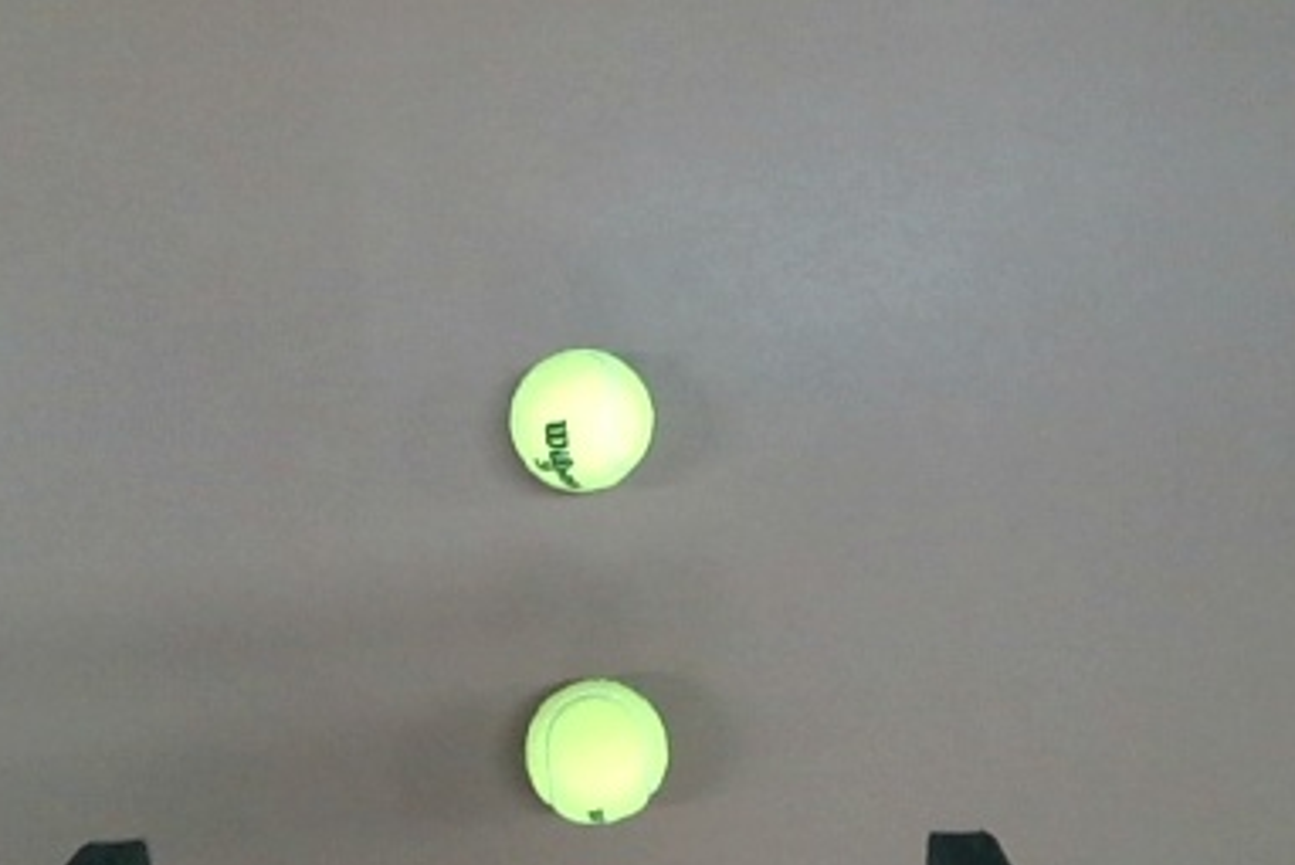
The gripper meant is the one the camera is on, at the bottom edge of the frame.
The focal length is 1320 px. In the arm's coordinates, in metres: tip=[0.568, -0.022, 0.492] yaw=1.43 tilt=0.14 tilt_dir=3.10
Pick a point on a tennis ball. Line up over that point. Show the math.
Tennis ball: at (578, 418)
Spot straight below the gripper: (612, 522)
Error right in the picture: about -0.014 m
Error up in the picture: about 0.053 m
Picture right, in the arm's axes = (cos(yaw), sin(yaw)) = (cos(1.43), sin(1.43)) = (0.140, 0.990)
Picture up, in the arm's axes = (-sin(yaw), cos(yaw)) = (-0.990, 0.140)
Move = error right * picture right + error up * picture up = -0.014 * (0.140, 0.990) + 0.053 * (-0.990, 0.140) = (-0.054, -0.006) m
New position = tip + move = (0.568, -0.022) + (-0.054, -0.006) = (0.514, -0.028) m
Distance to move = sqrt((-0.054)^2 + (-0.006)^2) = 0.054 m
Lined up before the move (within 0.02 m)? 0.054 >= 0.02, so no
